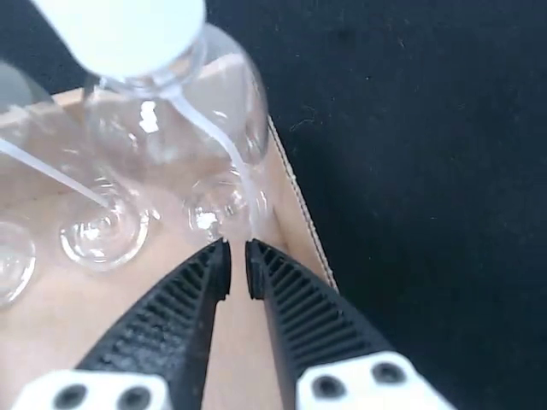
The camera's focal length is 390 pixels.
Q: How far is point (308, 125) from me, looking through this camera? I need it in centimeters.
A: Somewhere near 18.0 centimeters.
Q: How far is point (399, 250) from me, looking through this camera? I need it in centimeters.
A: Somewhere near 16.0 centimeters.
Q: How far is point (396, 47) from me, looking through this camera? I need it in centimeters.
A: Somewhere near 19.0 centimeters.
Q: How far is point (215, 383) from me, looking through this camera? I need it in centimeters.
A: Somewhere near 15.0 centimeters.
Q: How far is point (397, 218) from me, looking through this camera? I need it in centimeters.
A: Somewhere near 16.5 centimeters.
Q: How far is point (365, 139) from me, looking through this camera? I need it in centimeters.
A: Somewhere near 17.6 centimeters.
